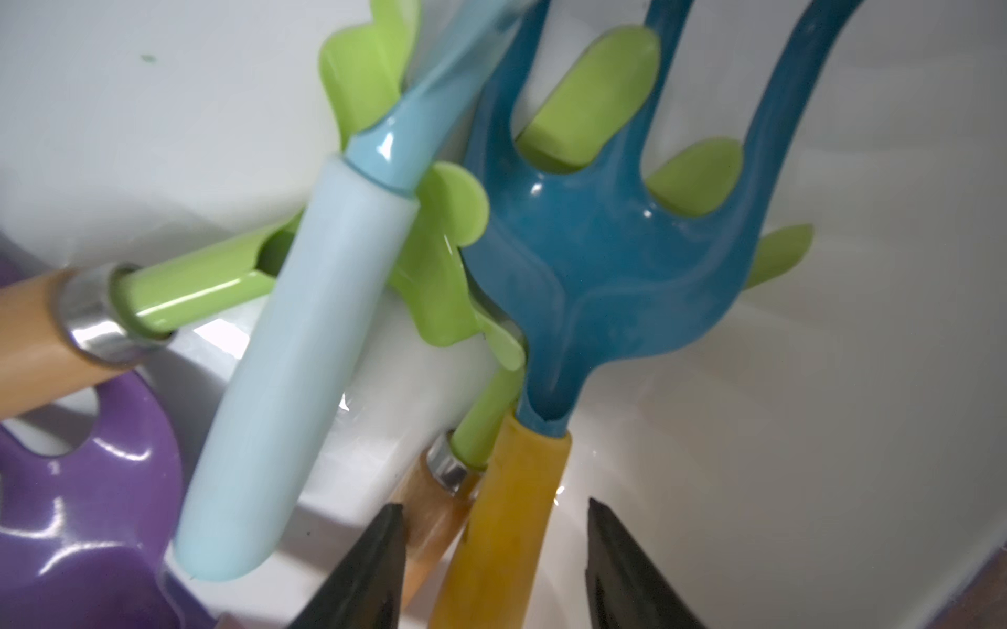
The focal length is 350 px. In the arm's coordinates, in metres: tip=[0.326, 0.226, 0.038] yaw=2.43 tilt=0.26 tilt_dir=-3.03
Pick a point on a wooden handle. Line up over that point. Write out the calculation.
Wooden handle: pixel (435, 512)
Spot straight below the gripper: (494, 518)
Error right in the image ~ -0.016 m
Error up in the image ~ -0.002 m
Image right, in the arm's axes = (cos(yaw), sin(yaw)) = (cos(2.43), sin(2.43)) = (-0.757, 0.653)
Image up, in the arm's axes = (-sin(yaw), cos(yaw)) = (-0.653, -0.757)
Move = error right * image right + error up * image up = -0.016 * (-0.757, 0.653) + (-0.002) * (-0.653, -0.757) = (0.013, -0.009) m
New position = tip + move = (0.326, 0.226) + (0.013, -0.009) = (0.339, 0.217) m
Distance to move = sqrt(0.013**2 + (-0.009)**2) = 0.016 m
Lined up before moving (within 0.02 m)? 0.016 < 0.02, so yes
